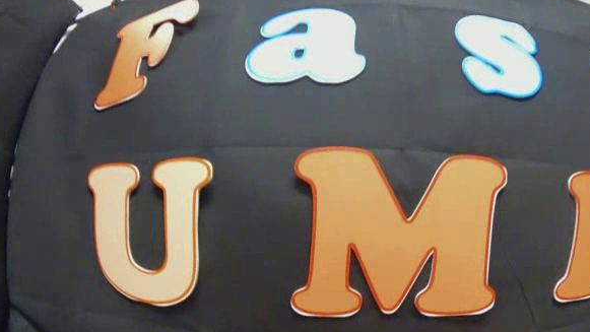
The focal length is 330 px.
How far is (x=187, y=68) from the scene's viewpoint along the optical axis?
2.233ft

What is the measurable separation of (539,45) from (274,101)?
640mm

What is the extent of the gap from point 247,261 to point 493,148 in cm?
50.8

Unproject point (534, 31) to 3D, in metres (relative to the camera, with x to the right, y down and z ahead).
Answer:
(0.558, -0.420, 0.577)

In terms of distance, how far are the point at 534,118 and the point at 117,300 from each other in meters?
0.975

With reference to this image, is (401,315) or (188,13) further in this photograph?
(188,13)

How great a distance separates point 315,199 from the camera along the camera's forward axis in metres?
0.545

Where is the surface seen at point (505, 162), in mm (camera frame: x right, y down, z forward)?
(383, -24, 511)

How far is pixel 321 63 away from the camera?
61.6 cm

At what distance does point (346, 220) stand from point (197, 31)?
0.605 metres

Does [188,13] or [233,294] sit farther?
[188,13]

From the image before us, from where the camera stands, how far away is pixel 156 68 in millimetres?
694

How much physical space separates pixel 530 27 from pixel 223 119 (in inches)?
30.10

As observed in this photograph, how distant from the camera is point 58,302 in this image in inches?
23.11

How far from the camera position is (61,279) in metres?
0.600

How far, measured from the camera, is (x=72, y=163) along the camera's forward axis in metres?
0.674

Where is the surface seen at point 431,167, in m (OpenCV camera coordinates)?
(0.236, -0.005, 0.533)

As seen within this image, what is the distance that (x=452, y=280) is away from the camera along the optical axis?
47.6 centimetres

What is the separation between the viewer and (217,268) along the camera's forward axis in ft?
1.797

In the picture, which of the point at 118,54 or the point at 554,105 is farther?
the point at 118,54

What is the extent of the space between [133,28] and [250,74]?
1.511ft
